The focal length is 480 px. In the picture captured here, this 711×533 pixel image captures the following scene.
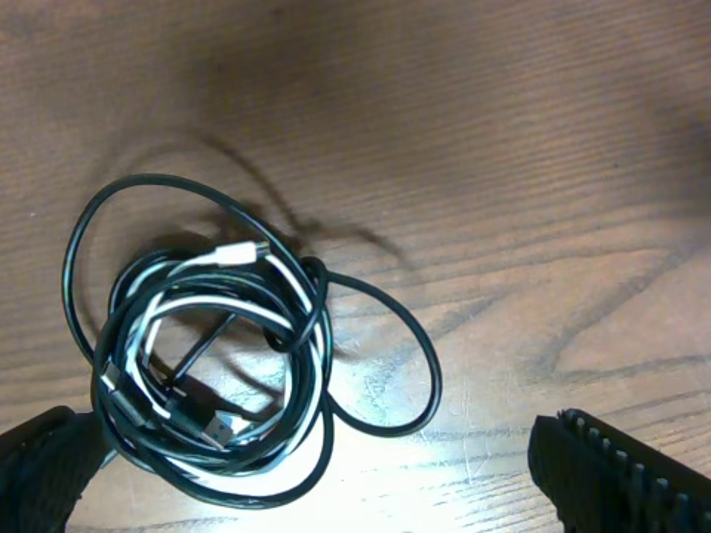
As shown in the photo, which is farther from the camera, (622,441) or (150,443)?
(150,443)

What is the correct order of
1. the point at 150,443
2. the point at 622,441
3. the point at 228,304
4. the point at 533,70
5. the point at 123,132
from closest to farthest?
the point at 622,441
the point at 150,443
the point at 228,304
the point at 123,132
the point at 533,70

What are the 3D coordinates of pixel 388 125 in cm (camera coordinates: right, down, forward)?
(1.6, -7.0, 24.1)

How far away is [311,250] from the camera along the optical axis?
24.1 cm

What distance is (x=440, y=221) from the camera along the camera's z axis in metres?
0.248

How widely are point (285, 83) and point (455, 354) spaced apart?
0.532 feet

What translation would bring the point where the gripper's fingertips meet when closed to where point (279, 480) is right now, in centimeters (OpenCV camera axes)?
(-3.2, 7.8, 15.4)

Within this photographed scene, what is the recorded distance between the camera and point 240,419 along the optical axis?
24.0 centimetres

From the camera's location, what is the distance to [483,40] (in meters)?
0.244

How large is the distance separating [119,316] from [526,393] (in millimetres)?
205

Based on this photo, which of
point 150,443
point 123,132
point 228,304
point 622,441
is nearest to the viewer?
point 622,441

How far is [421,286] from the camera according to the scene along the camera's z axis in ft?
0.820

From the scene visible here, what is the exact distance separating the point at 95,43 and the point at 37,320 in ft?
0.454

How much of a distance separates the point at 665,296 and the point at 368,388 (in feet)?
0.544

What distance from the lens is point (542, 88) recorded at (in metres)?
0.249

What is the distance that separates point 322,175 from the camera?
239mm

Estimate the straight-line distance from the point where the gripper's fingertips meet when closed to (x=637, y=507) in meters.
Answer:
0.055

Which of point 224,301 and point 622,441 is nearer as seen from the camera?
point 622,441

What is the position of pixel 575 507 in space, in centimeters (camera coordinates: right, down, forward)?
(4.1, 4.6, 9.4)

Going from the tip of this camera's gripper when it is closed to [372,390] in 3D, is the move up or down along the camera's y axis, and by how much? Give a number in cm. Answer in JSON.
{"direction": "down", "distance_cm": 3.0}

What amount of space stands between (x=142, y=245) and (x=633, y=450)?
217 millimetres

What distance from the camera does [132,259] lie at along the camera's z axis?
0.230 metres

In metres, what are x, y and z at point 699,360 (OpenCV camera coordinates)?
(0.185, 0.051, 0.273)

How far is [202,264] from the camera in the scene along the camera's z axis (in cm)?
20.5

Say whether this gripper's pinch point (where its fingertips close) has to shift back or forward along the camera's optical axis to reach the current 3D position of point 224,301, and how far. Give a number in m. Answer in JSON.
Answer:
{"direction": "forward", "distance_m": 0.109}

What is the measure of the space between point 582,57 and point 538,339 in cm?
14.6

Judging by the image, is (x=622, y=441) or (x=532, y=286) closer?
(x=622, y=441)
